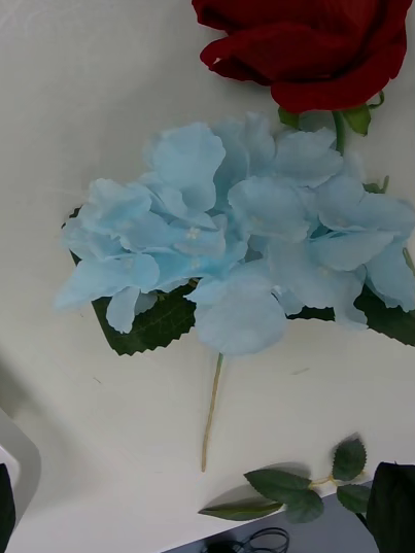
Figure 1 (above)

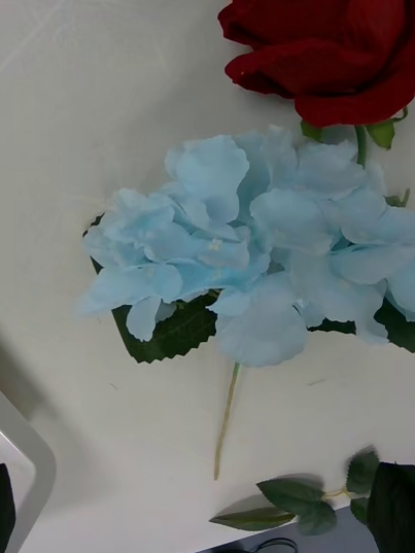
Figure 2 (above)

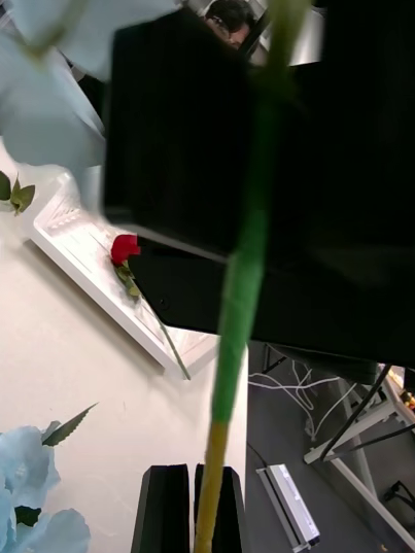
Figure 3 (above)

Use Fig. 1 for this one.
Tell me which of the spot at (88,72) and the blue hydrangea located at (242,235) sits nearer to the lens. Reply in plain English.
the blue hydrangea located at (242,235)
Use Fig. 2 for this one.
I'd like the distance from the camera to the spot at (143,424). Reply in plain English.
Estimated at 0.310 metres.
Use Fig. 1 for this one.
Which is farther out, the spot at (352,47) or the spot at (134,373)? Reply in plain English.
The spot at (134,373), by depth.
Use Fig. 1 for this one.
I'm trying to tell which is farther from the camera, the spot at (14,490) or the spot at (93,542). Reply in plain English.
That would be the spot at (93,542).
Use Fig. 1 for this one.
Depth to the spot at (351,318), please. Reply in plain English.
The spot at (351,318) sits about 0.160 metres away.
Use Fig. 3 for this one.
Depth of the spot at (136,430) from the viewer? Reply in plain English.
About 0.528 metres.
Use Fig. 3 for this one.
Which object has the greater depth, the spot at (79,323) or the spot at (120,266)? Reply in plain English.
The spot at (120,266), it's more distant.
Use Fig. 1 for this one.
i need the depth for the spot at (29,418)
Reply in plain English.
The camera is 0.300 metres from the spot at (29,418).
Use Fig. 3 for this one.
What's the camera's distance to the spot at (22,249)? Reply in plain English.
Roughly 0.596 metres from the viewpoint.
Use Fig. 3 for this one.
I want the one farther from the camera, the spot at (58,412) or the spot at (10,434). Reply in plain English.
the spot at (58,412)
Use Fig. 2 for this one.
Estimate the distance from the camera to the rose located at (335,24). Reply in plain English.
The depth is 0.141 metres.
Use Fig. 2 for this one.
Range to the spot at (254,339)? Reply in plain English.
0.155 metres, roughly.
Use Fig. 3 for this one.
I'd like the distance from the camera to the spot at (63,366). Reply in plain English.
0.505 metres or so.
